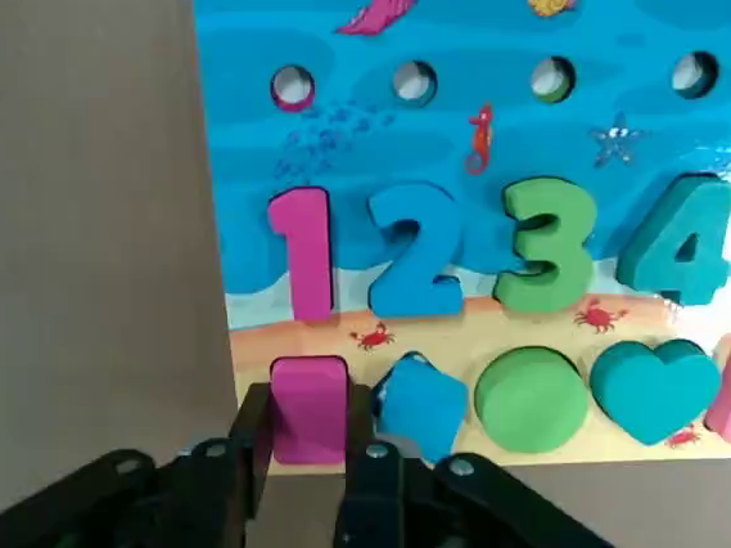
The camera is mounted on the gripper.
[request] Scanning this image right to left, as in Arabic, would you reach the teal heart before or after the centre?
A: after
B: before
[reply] B
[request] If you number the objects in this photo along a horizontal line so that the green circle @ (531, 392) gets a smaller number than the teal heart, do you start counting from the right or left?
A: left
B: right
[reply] A
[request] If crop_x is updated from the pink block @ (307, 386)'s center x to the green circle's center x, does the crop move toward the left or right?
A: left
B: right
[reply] B
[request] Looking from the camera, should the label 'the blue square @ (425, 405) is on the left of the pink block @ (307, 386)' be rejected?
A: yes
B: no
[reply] A
